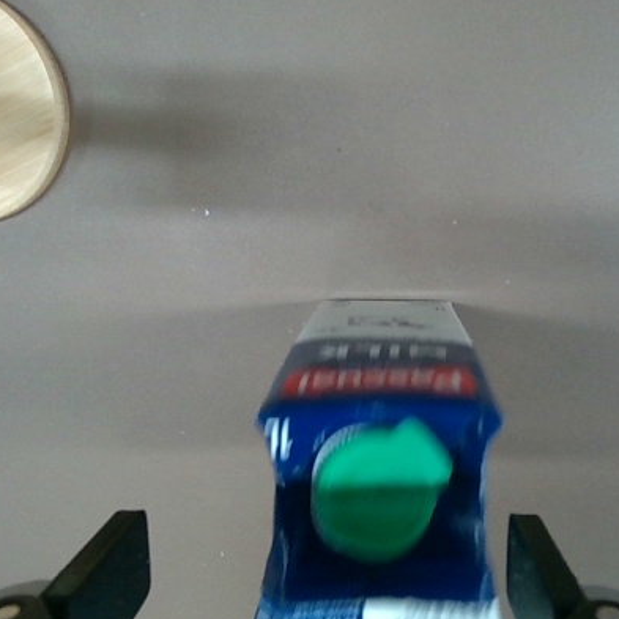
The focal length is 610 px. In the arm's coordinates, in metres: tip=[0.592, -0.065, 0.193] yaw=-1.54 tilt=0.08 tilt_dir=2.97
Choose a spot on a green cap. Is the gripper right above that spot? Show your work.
Green cap: pixel (380, 481)
Going straight down, the gripper lands at: (327, 549)
Gap right in the picture ≈ 0.015 m
Gap up in the picture ≈ 0.022 m
Picture right, in the arm's axes = (cos(yaw), sin(yaw)) = (cos(-1.54), sin(-1.54)) = (0.031, -1.000)
Picture up, in the arm's axes = (-sin(yaw), cos(yaw)) = (1.000, 0.031)
Move = gap right × picture right + gap up × picture up = 0.015 × (0.031, -1.000) + 0.022 × (1.000, 0.031) = (0.022, -0.014) m
New position = tip + move = (0.592, -0.065) + (0.022, -0.014) = (0.614, -0.079) m
Length of the move = √(0.022² + (-0.014)²) = 0.026 m
Lined up (within 0.02 m)? 0.026 ≥ 0.02, so no
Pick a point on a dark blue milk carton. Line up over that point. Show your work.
Dark blue milk carton: pixel (380, 421)
Going straight down, the gripper lands at: (327, 549)
Gap right in the picture ≈ 0.015 m
Gap up in the picture ≈ 0.035 m
Picture right, in the arm's axes = (cos(yaw), sin(yaw)) = (cos(-1.54), sin(-1.54)) = (0.031, -1.000)
Picture up, in the arm's axes = (-sin(yaw), cos(yaw)) = (1.000, 0.031)
Move = gap right × picture right + gap up × picture up = 0.015 × (0.031, -1.000) + 0.035 × (1.000, 0.031) = (0.035, -0.014) m
New position = tip + move = (0.592, -0.065) + (0.035, -0.014) = (0.627, -0.079) m
Length of the move = √(0.035² + (-0.014)²) = 0.038 m
Lined up before the move (within 0.02 m)? 0.038 ≥ 0.02, so no
